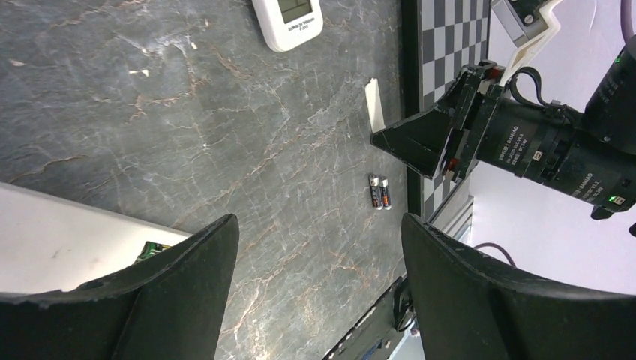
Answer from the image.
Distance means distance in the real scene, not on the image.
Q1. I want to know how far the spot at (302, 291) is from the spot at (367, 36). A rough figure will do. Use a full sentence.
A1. The 3D distance between the spot at (302, 291) and the spot at (367, 36) comes to 10 inches.

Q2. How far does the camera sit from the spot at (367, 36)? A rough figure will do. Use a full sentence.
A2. Relative to the camera, the spot at (367, 36) sits at a depth of 12 inches.

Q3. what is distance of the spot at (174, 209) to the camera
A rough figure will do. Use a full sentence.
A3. In this image, the depth of the spot at (174, 209) is roughly 7 inches.

